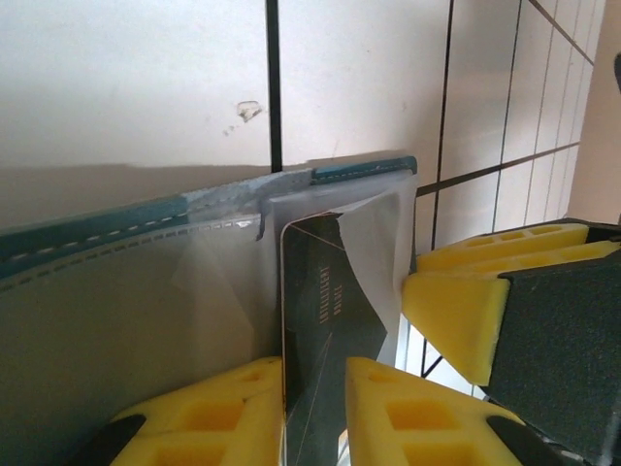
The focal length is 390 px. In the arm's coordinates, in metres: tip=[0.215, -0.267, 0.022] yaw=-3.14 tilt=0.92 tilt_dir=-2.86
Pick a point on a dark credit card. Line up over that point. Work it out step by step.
Dark credit card: at (325, 320)
Spot straight below the gripper: (303, 370)
Error right in the picture ≈ 0.008 m
Error up in the picture ≈ 0.011 m
Picture right, in the arm's axes = (cos(yaw), sin(yaw)) = (cos(-3.14), sin(-3.14)) = (-1.000, -0.002)
Picture up, in the arm's axes = (-sin(yaw), cos(yaw)) = (0.002, -1.000)
Move = error right × picture right + error up × picture up = 0.008 × (-1.000, -0.002) + 0.011 × (0.002, -1.000) = (-0.008, -0.011) m
Goal = tip + move = (0.215, -0.267) + (-0.008, -0.011) = (0.207, -0.278) m
Length of the move = √((-0.008)² + (-0.011)²) = 0.014 m
Lined up before moving (within 0.02 m)? 0.014 < 0.02, so yes
